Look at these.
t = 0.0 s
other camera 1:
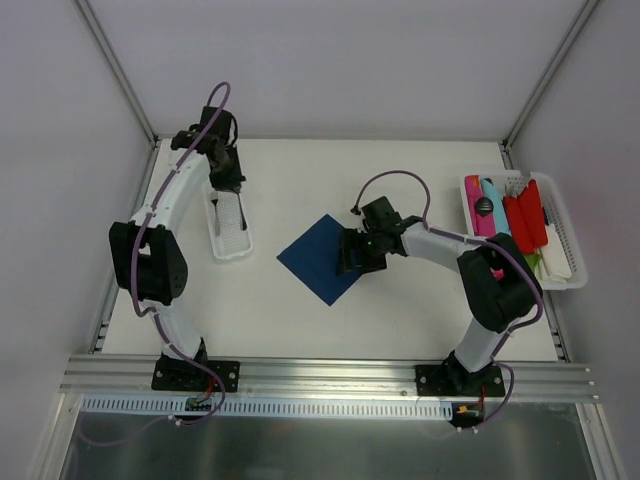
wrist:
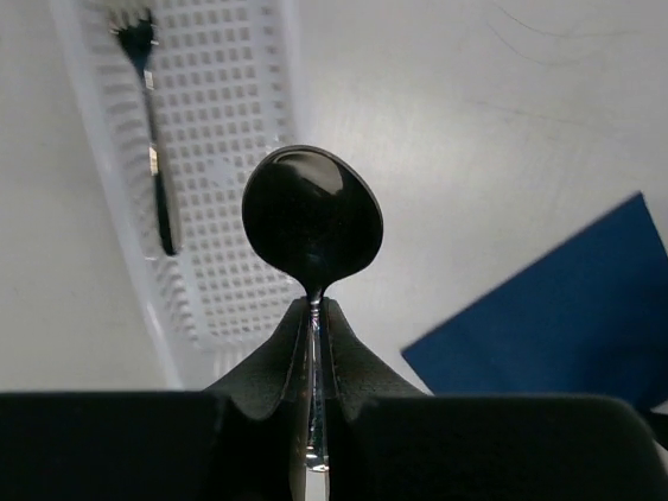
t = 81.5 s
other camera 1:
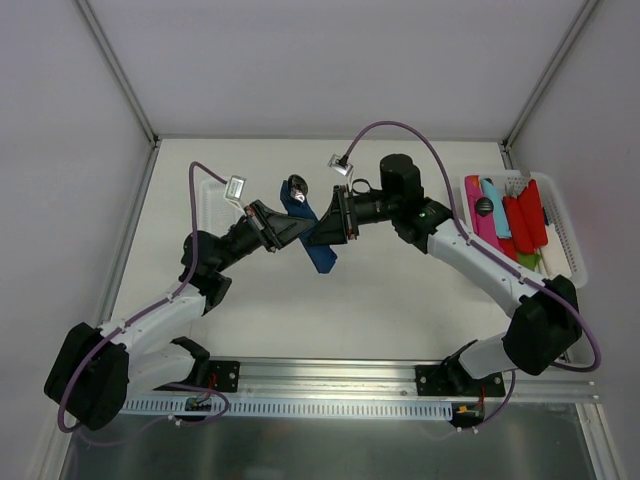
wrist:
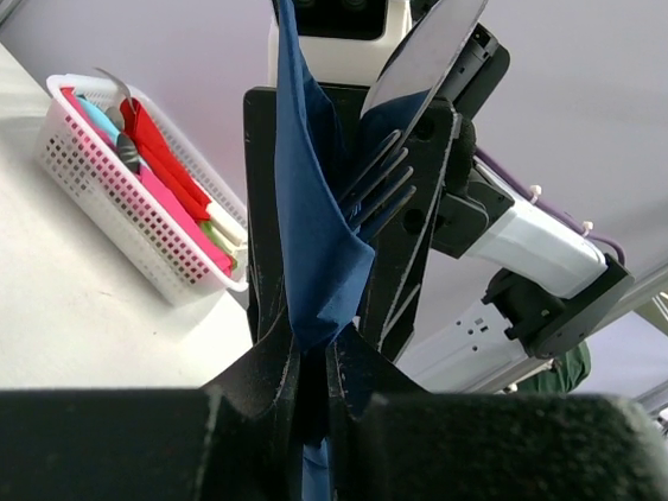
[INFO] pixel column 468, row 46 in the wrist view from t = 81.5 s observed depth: 9 in
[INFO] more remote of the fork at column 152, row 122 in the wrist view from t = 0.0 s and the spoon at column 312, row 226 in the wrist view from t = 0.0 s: the fork
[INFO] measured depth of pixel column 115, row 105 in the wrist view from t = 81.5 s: 28 in
